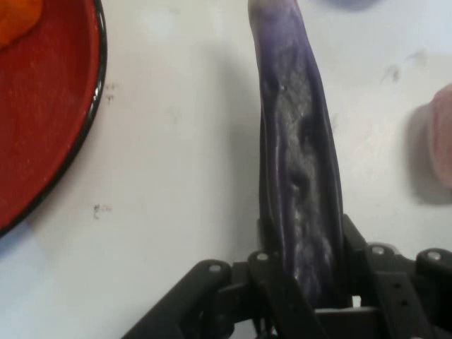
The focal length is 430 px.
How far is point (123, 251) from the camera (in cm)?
24.9
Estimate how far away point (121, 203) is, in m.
0.25
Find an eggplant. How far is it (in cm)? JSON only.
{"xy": [300, 156], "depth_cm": 16.9}
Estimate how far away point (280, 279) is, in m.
0.12
